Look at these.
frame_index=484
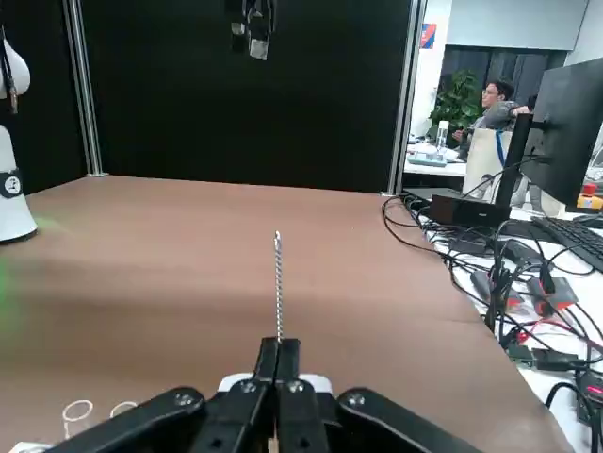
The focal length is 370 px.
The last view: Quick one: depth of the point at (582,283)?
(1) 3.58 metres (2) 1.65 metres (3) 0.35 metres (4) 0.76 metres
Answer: (4) 0.76 metres
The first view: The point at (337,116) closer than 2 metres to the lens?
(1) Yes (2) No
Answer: (1) Yes
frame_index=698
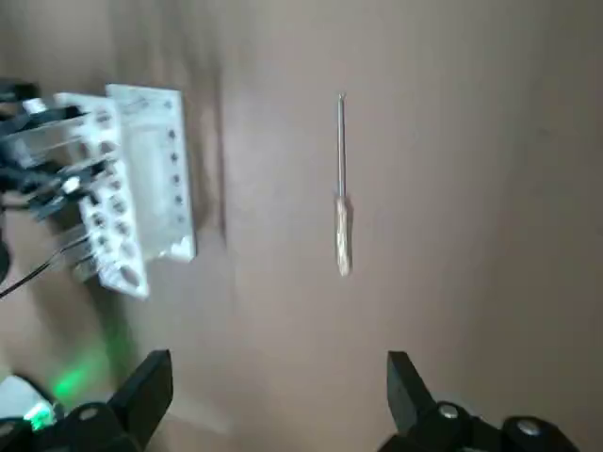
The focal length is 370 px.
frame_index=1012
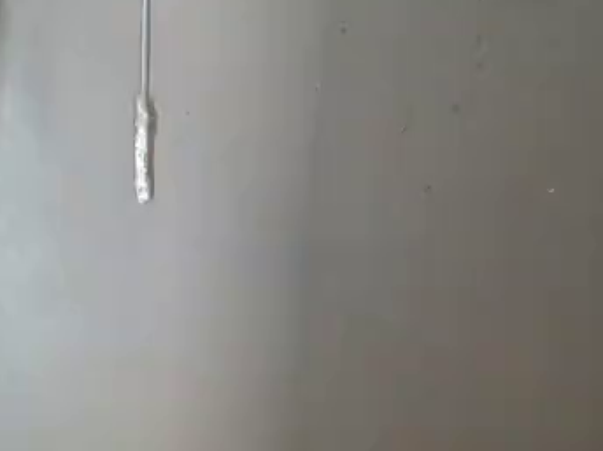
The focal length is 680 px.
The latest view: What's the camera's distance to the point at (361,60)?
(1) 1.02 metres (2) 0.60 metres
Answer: (2) 0.60 metres
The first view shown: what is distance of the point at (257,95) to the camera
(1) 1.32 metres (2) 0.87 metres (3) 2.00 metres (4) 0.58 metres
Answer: (1) 1.32 metres
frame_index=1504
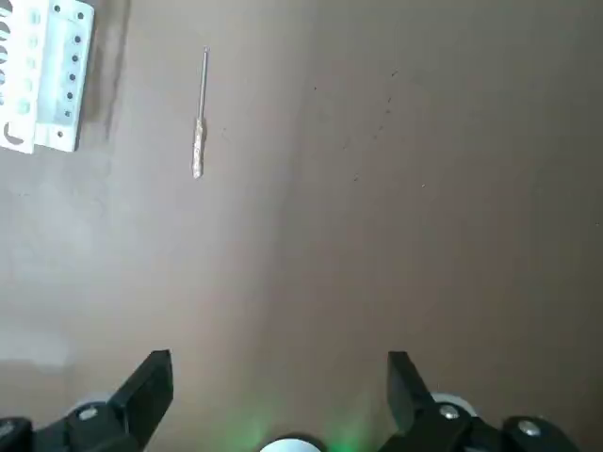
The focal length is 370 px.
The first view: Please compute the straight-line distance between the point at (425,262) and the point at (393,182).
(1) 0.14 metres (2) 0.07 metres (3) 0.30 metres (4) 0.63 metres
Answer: (4) 0.63 metres
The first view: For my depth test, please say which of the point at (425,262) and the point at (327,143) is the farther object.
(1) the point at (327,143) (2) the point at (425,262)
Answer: (1) the point at (327,143)
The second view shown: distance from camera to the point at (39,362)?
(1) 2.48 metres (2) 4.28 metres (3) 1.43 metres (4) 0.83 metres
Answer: (4) 0.83 metres
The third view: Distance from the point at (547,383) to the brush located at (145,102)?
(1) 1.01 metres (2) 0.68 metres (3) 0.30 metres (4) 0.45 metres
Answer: (4) 0.45 metres
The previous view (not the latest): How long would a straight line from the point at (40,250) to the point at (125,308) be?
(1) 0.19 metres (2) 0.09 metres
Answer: (2) 0.09 metres
